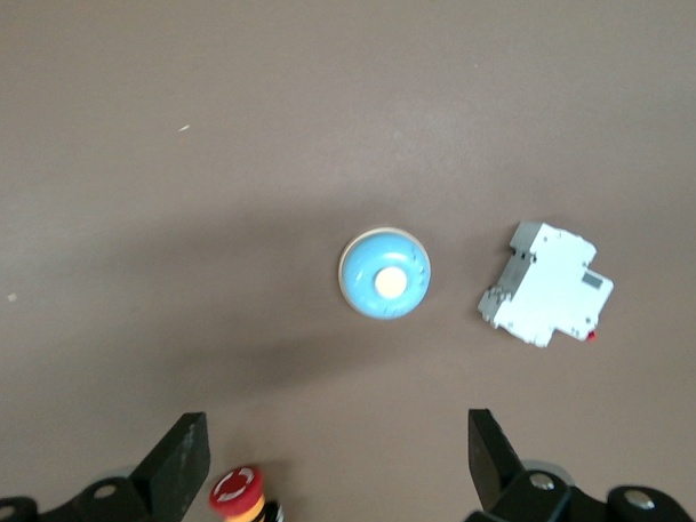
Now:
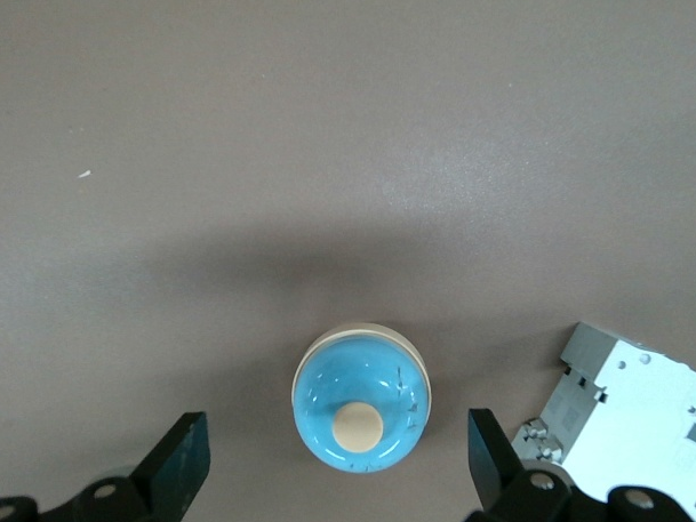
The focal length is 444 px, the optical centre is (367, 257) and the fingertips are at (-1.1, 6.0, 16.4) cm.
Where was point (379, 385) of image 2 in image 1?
[401, 257]
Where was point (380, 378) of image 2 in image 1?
[400, 253]
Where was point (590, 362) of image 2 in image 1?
[527, 240]
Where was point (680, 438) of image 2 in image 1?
[578, 281]
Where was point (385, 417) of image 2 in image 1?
[407, 275]
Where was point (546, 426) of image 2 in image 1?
[501, 286]
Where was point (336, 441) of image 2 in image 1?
[376, 294]
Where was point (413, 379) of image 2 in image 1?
[420, 255]
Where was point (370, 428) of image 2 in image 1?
[399, 282]
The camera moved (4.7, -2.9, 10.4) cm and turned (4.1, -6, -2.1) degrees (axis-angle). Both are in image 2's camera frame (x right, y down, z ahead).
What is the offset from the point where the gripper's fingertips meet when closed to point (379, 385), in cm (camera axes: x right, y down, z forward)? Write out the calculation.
Match in image 1: (401, 257)
Lens distortion: small
Without the rotation = (401, 257) rotated by (-4.1, 6, 2.1) degrees = (448, 291)
Shift in y = 291 - 385 = -94 px
Pixels from centre = 291 - 257 = 34 px
Depth = (focal length · move down - pixels from centre · move ahead) / shift = (444 · (-2.9) - 34 · 10.4) / (-94) = (-1287.6 - 353.6) / (-94) = -1641.2 / (-94) = 17.5 cm
Right of the camera = (x - centre x) · depth / focal length = (379 - 367) · 17.5 / 444 = 0.5 cm
Down from the camera = (y - centre y) · depth / focal length = (385 - 257) · 17.5 / 444 = 5.0 cm
Offset = (right, down, depth) - fingertips = (0.5, 5.0, 17.5) - (-1.1, 6.0, 16.4) = (1.6, -1.0, 1.1) cm
Between the fingers? maybe
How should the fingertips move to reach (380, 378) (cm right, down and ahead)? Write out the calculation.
Match in image 1: (400, 253)
Lens distortion: small
Without the rotation = (400, 253) rotated by (-4.1, 6, 2.1) degrees = (447, 287)
Shift in y = 287 - 378 = -91 px
Pixels from centre = 287 - 257 = 30 px
Depth = (focal length · move down - pixels from centre · move ahead) / shift = (444 · (-2.9) - 30 · 10.4) / (-91) = (-1287.6 - 312) / (-91) = -1599.6 / (-91) = 17.6 cm
Right of the camera = (x - centre x) · depth / focal length = (380 - 367) · 17.6 / 444 = 0.5 cm
Down from the camera = (y - centre y) · depth / focal length = (378 - 257) · 17.6 / 444 = 4.8 cm
Offset = (right, down, depth) - fingertips = (0.5, 4.8, 17.6) - (-1.1, 6.0, 16.4) = (1.6, -1.2, 1.2) cm
Between the fingers? maybe
